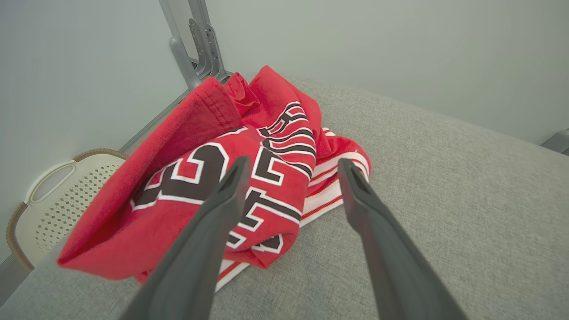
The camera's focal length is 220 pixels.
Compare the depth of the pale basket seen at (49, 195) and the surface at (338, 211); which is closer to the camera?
The nearer one is the surface at (338, 211).
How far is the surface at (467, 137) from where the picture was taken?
Close to 205 mm.
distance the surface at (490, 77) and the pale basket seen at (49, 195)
My estimate is 956 mm.
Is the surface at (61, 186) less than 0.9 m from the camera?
Yep
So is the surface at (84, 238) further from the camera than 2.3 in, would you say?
Yep
